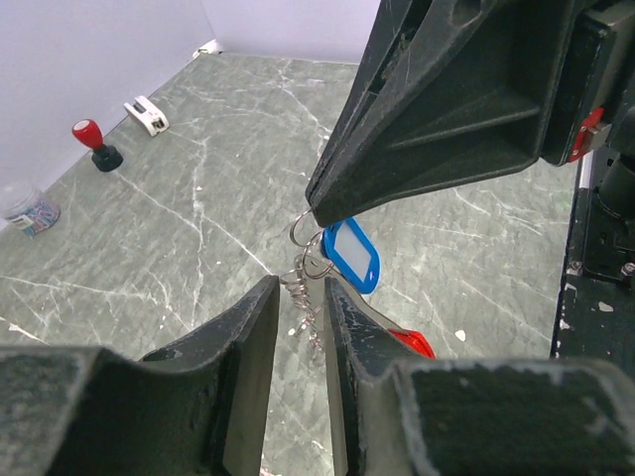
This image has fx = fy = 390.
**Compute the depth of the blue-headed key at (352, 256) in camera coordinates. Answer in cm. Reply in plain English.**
The camera is separated from the blue-headed key at (352, 256) by 16.5 cm.

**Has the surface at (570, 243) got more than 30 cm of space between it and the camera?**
yep

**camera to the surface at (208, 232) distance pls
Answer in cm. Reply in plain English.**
From the viewpoint of this photo, the surface at (208, 232) is 48.7 cm away.

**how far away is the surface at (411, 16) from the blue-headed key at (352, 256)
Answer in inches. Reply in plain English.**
As the crow flies, the blue-headed key at (352, 256) to the surface at (411, 16) is 3.6 in.

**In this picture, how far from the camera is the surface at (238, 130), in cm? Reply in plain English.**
The surface at (238, 130) lies at roughly 61.1 cm from the camera.

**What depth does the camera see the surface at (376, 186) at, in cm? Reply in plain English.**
Looking through the camera, the surface at (376, 186) is about 13.6 cm away.

